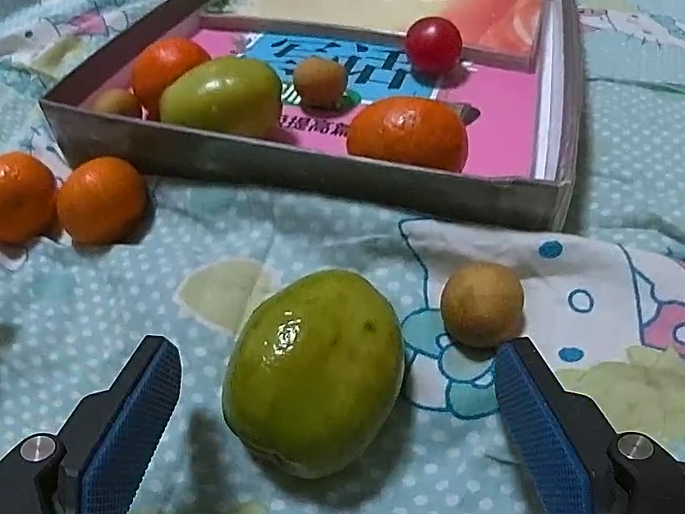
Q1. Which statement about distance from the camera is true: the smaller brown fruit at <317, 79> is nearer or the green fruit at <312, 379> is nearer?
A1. The green fruit is nearer.

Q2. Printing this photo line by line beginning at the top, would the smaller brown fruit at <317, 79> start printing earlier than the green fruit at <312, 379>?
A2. Yes.

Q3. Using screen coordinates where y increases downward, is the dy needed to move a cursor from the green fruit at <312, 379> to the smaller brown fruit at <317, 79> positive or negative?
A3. Negative.

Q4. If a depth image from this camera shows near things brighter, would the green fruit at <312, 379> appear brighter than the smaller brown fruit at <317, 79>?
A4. Yes.

